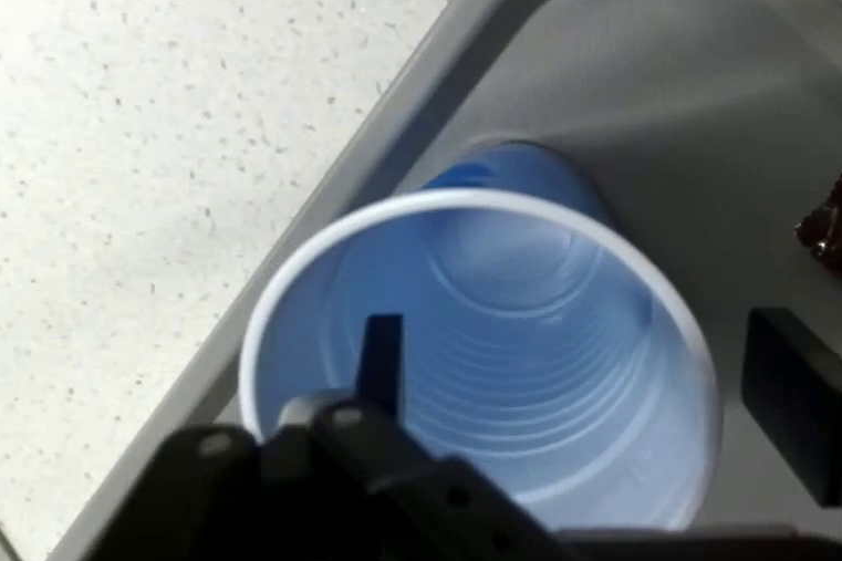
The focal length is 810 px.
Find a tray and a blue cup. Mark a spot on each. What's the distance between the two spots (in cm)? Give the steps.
Tray: at (638, 44), depth ≈ 23.6 cm
Blue cup: at (560, 374), depth ≈ 23.4 cm
Offset in the image plane ≈ 9.9 cm
Depth offset = 23.6 - 23.4 = 0.2 cm
Total distance = √(offset in the image plane² + depth offset²) = √(9.9² + 0.2²) = 9.9 cm
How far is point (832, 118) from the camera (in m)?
0.23
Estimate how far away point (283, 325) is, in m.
0.17
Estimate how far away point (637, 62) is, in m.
0.24
